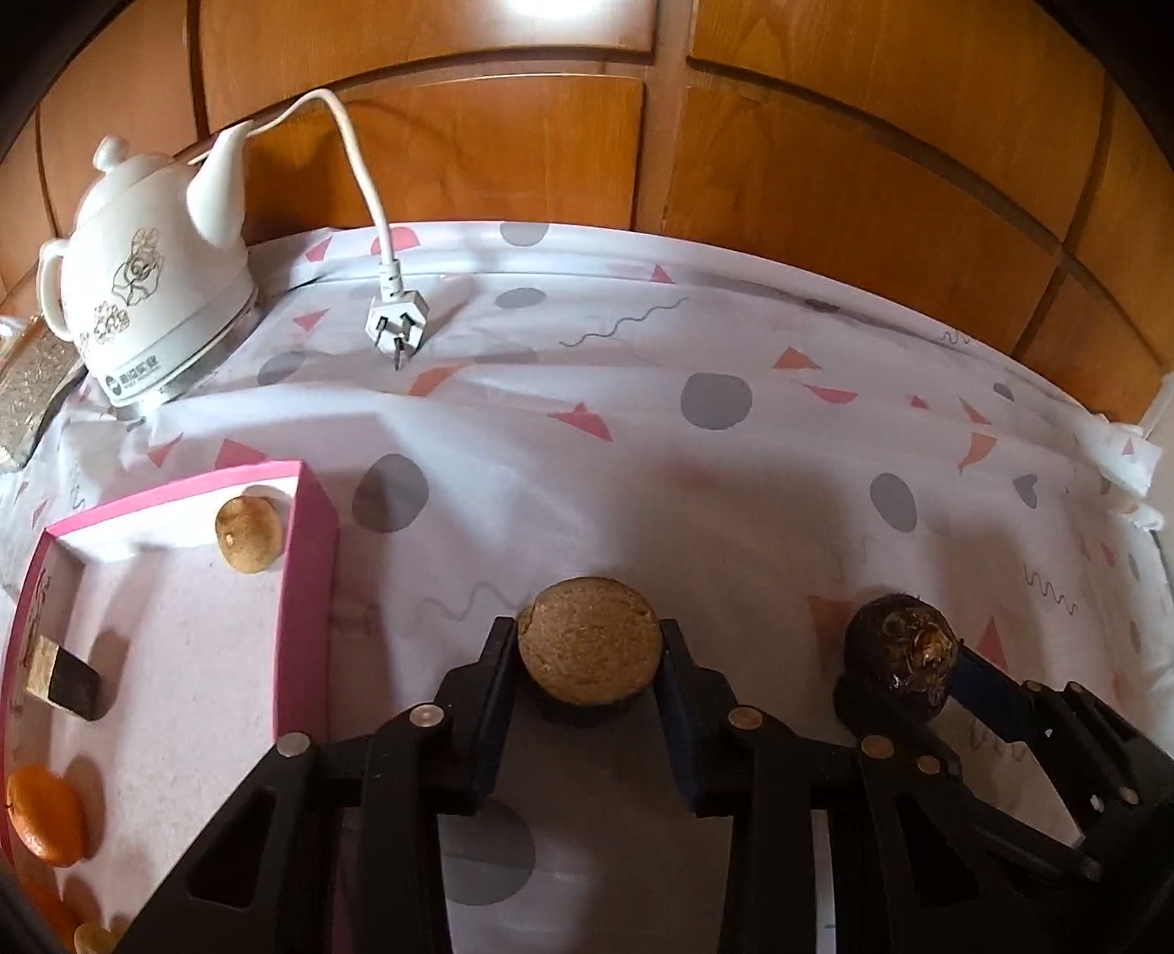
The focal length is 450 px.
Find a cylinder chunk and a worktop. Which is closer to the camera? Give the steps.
Cylinder chunk: pixel (587, 649), depth ≈ 10.0 cm
Worktop: pixel (660, 456), depth ≈ 17.1 cm
Depths: 10.0 < 17.1
Closer to the camera: cylinder chunk
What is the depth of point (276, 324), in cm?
22.9
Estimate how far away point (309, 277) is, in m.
0.257
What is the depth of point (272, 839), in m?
0.042
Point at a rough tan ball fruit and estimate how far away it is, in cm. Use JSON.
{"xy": [249, 533], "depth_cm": 11.3}
